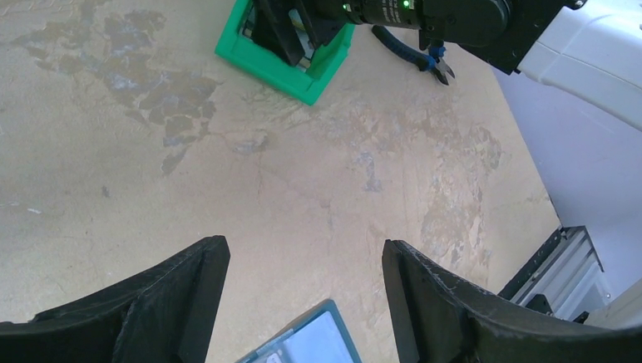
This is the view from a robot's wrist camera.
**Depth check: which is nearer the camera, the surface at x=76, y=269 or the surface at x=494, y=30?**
The surface at x=494, y=30.

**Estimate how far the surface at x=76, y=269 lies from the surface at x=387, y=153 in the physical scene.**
Approx. 15 inches.

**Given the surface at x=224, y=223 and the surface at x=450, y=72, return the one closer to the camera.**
The surface at x=224, y=223.

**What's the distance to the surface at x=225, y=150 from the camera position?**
Approx. 15 inches.

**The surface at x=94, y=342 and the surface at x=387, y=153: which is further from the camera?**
The surface at x=387, y=153.

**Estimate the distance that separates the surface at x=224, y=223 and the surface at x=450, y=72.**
Approx. 16 inches.

